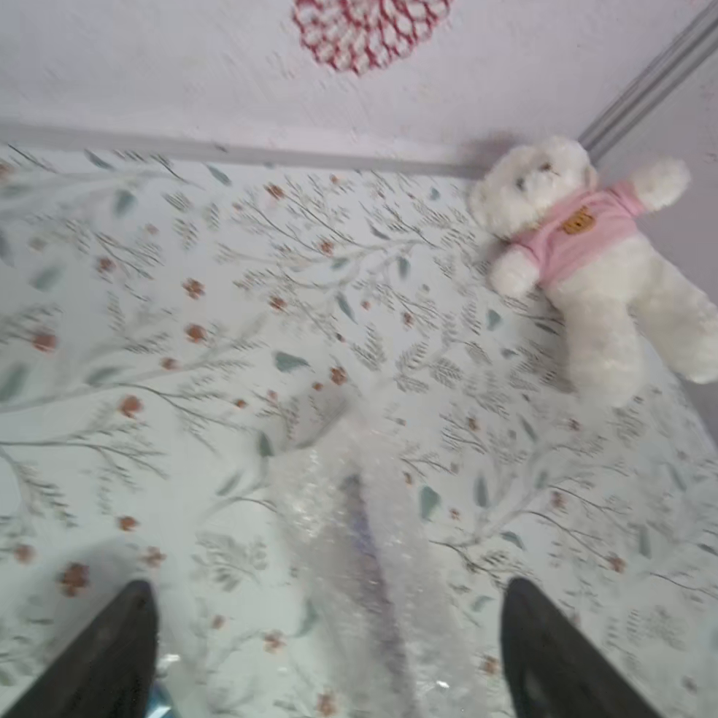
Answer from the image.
Which direction and how far sideways to align the fingertips with the bubble wrap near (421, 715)? -> It's 5.0cm to the right.
vertical distance from gripper axis to the bubble wrap (gripper frame)? -> Jog 23.2cm down.
How far does the hand need to go straight ahead to be even with the bubble wrap? -> 9.7cm along the approach axis.
